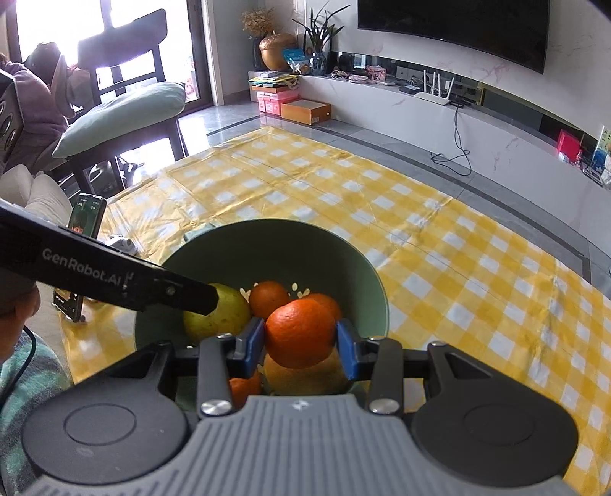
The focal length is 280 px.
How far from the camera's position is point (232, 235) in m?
0.273

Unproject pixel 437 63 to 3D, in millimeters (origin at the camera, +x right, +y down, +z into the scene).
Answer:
(834, -1182, 1301)

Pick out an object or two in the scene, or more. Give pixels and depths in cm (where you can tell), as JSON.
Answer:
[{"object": "chair", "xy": [125, 95], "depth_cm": 77.1}, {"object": "seated person", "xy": [34, 107]}]

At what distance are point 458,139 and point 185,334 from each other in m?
1.601

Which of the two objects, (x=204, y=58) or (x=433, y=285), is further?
(x=204, y=58)

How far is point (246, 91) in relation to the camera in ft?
7.901

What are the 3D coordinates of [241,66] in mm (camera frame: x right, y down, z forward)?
(-555, -1781, 2211)

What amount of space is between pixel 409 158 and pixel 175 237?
138.7cm

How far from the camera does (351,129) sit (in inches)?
67.18

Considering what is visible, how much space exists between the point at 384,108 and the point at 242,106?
1328 mm

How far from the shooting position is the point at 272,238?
27.9 centimetres

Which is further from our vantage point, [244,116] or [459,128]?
[244,116]

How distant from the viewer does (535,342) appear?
23.8 cm

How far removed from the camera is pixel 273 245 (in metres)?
0.283

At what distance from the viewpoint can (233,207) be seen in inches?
16.77

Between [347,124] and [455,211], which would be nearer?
[455,211]

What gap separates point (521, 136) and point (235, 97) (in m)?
2.393

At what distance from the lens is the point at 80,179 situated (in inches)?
28.55
